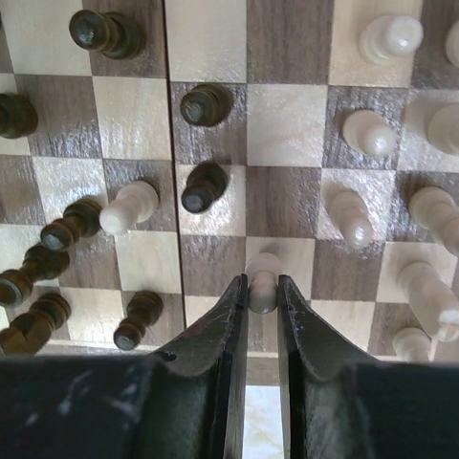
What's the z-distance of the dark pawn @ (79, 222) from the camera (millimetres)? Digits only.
146
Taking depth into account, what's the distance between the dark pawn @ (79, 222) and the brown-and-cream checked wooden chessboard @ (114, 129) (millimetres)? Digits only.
39
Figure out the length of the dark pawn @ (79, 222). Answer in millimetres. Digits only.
27
